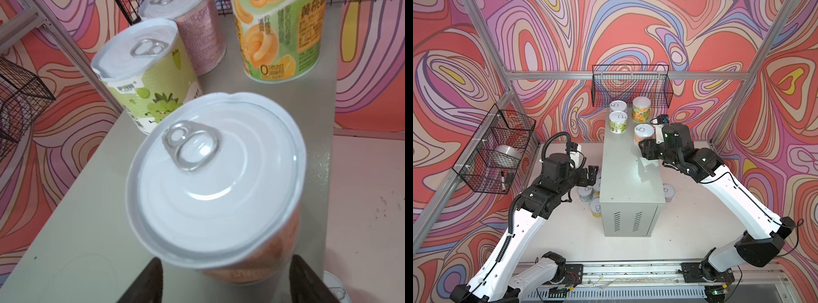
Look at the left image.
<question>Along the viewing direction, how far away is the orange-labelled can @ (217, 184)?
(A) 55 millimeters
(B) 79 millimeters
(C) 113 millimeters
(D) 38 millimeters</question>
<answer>B</answer>
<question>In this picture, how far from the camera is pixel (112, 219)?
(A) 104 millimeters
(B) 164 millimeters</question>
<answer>B</answer>
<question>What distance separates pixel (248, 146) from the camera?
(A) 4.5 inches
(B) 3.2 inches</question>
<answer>B</answer>
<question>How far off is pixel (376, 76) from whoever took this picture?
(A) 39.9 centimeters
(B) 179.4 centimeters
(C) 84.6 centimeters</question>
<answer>A</answer>
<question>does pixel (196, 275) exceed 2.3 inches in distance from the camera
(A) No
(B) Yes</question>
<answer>B</answer>
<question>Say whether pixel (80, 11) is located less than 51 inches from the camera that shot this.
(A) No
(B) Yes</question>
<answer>B</answer>
